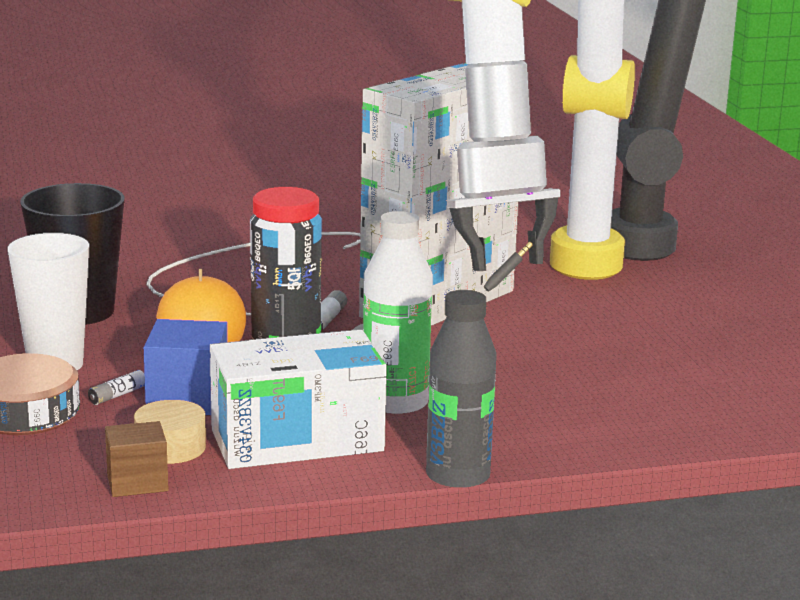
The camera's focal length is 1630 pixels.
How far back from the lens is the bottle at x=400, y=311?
128 cm
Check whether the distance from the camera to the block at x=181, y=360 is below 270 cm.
yes
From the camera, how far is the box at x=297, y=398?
122 cm
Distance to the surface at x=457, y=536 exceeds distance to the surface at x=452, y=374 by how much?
145 cm
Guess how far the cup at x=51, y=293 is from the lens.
133 cm
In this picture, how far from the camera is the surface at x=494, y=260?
153 cm
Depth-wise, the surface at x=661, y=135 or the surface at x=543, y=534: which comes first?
the surface at x=661, y=135
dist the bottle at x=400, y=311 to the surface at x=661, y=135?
45 cm
